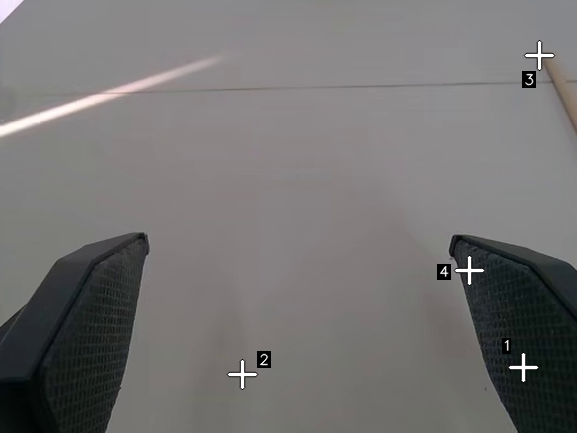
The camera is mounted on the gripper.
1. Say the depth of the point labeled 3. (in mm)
291 mm.
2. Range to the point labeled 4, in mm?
99 mm.
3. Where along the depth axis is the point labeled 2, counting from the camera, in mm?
130 mm.
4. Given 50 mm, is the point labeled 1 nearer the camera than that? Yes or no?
No.
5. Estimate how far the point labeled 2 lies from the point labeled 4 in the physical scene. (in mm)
69 mm.
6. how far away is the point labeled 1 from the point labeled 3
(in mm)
275 mm.
